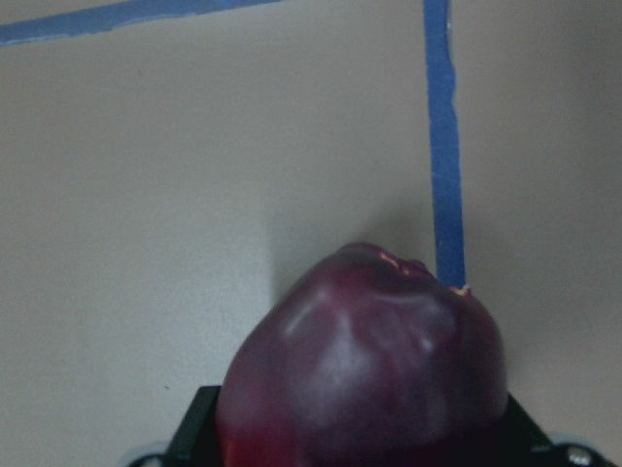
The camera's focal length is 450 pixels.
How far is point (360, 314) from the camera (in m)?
0.146
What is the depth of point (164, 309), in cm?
18.8
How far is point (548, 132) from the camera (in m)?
0.158
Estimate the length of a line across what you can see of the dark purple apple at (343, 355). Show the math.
Physical size ≈ 9.6 cm
Endpoints: (236, 355), (501, 355)
Apparent size = 501 − 236 = 265 px
